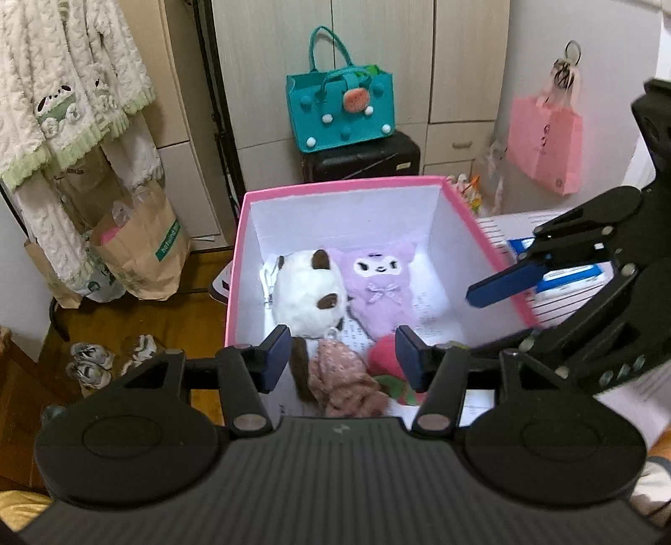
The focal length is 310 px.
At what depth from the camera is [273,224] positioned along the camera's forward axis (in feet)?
1.061

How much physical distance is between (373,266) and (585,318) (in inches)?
9.02

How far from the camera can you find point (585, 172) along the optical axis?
2.441ft

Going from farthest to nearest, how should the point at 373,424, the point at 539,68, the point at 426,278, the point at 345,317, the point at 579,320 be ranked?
the point at 539,68 → the point at 426,278 → the point at 345,317 → the point at 579,320 → the point at 373,424

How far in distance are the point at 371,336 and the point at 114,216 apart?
99.3 cm

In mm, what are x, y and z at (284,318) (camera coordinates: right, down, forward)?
(-48, 52, 271)

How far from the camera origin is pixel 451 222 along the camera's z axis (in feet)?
0.991

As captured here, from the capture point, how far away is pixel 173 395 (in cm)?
6.6

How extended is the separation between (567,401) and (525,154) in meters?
1.144

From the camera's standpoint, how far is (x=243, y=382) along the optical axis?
8.3 cm

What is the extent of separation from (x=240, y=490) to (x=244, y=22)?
1010 mm

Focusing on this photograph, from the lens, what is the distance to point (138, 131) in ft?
2.779

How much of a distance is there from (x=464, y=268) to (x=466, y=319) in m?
0.051

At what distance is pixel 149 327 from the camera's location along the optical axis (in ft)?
3.588

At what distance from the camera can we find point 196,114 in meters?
1.002

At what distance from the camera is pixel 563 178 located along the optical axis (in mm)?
778

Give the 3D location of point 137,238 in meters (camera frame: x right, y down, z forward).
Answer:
(-0.631, -0.065, 0.836)

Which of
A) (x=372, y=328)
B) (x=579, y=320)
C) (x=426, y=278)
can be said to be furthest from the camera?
(x=426, y=278)

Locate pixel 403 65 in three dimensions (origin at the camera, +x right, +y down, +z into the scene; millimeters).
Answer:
(221, -661, 908)

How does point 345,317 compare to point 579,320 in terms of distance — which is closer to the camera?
point 579,320

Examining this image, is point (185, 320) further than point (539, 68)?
Yes

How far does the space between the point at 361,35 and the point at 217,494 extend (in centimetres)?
107.6

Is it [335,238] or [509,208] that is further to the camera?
[509,208]
